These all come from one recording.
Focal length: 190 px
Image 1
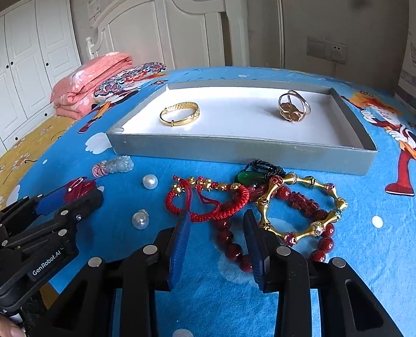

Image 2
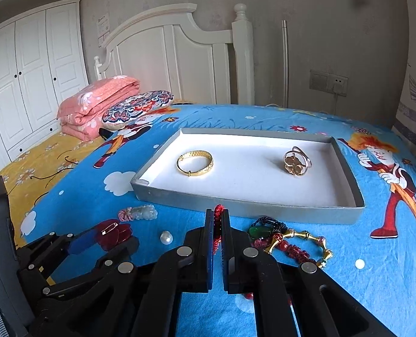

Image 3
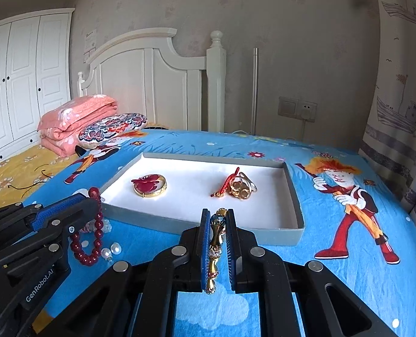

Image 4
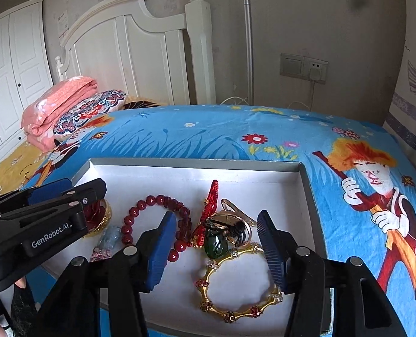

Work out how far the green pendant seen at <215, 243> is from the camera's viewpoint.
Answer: 0.135 meters
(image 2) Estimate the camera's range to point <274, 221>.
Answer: 0.187 meters
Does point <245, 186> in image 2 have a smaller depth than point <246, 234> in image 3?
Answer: no
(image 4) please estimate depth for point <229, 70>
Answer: 0.672 meters
